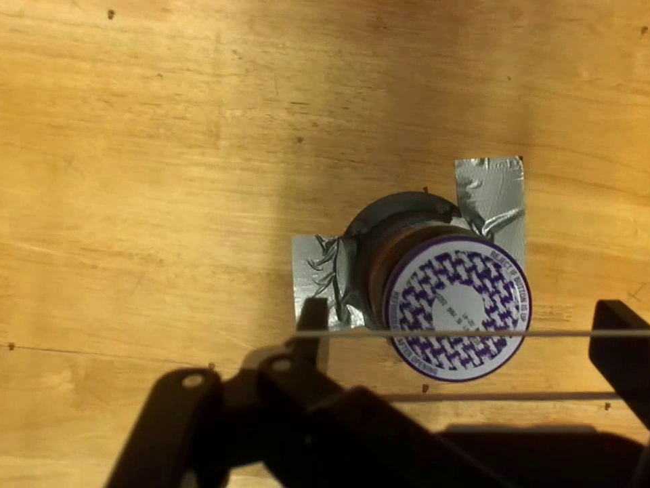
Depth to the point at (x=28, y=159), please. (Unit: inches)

13.5 in

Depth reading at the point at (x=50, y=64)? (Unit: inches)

13.2 in

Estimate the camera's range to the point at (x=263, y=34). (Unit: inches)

13.0 in

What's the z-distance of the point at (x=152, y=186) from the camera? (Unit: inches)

13.5 in

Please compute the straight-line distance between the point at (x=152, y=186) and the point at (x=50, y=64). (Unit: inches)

3.9 in

